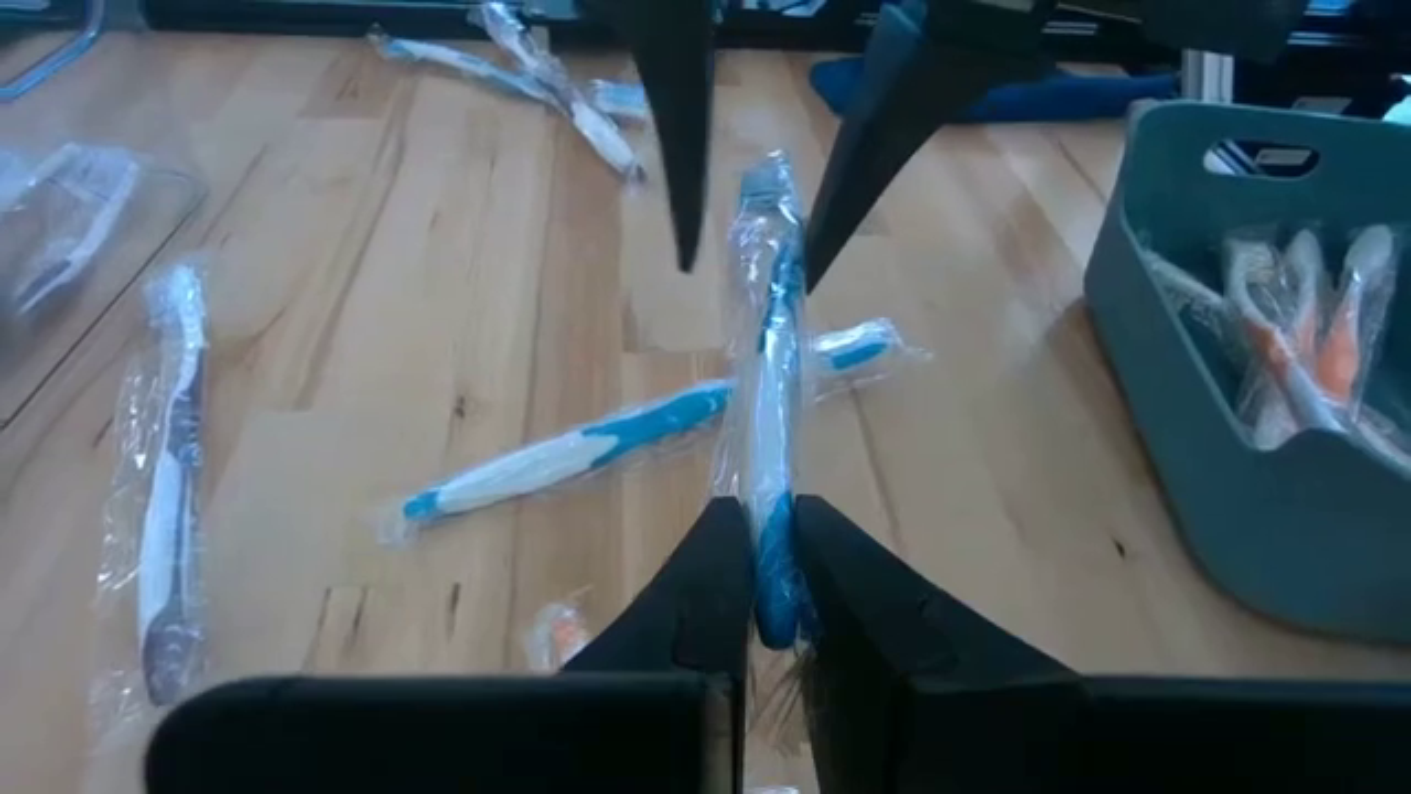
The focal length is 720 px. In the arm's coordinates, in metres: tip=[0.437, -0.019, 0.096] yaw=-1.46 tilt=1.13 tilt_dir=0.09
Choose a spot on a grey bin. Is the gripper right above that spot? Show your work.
Grey bin: pixel (1295, 510)
Spot straight below the gripper: (732, 763)
Gap right in the image: about 0.153 m
Gap up in the image: about 0.052 m
Image right, in the arm's axes = (cos(yaw), sin(yaw)) = (cos(-1.46), sin(-1.46)) = (0.111, -0.994)
Image up, in the arm's axes = (-sin(yaw), cos(yaw)) = (0.994, 0.111)
Move = gap right * image right + gap up * image up = 0.153 * (0.111, -0.994) + 0.052 * (0.994, 0.111) = (0.069, -0.146) m
Target = tip + move = (0.437, -0.019) + (0.069, -0.146) = (0.506, -0.165) m
Length of the move = sqrt(0.069^2 + (-0.146)^2) = 0.161 m
Lined up (within 0.02 m)? 0.161 >= 0.02, so no
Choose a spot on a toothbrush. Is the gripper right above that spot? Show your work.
Toothbrush: pixel (552, 462)
Spot straight below the gripper: (732, 763)
Gap right in the image: about -0.060 m
Gap up in the image: about 0.089 m
Image right, in the arm's axes = (cos(yaw), sin(yaw)) = (cos(-1.46), sin(-1.46)) = (0.111, -0.994)
Image up, in the arm's axes = (-sin(yaw), cos(yaw)) = (0.994, 0.111)
Move = gap right * image right + gap up * image up = -0.060 * (0.111, -0.994) + 0.089 * (0.994, 0.111) = (0.082, 0.070) m
Target = tip + move = (0.437, -0.019) + (0.082, 0.070) = (0.519, 0.051) m
Length of the move = sqrt(0.082^2 + 0.070^2) = 0.108 m
Lined up (within 0.02 m)? 0.108 >= 0.02, so no
